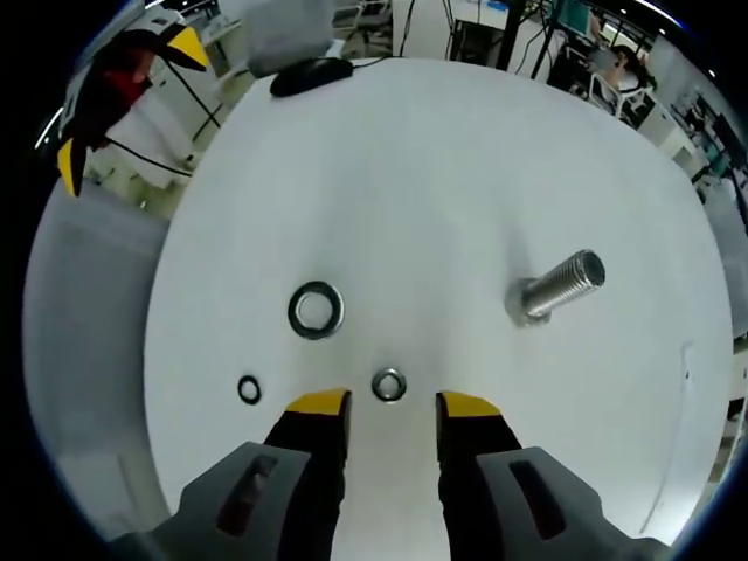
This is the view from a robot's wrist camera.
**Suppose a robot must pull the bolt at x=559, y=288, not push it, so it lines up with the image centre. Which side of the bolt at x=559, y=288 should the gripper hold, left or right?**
left

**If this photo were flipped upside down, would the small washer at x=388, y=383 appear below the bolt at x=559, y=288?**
no

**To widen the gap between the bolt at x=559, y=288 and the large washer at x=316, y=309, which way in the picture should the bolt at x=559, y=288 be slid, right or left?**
right

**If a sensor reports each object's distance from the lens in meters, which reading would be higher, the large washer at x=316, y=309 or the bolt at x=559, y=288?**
the large washer

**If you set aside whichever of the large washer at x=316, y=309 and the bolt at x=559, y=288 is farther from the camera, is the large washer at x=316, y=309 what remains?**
no

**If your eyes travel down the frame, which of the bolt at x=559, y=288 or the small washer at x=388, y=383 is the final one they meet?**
the small washer

